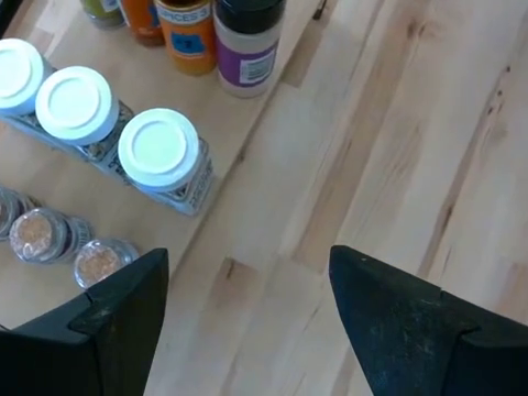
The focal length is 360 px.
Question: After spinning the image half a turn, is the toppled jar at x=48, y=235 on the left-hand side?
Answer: No

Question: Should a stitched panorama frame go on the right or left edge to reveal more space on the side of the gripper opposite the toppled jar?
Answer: Right

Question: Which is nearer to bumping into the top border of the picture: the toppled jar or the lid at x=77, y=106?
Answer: The lid

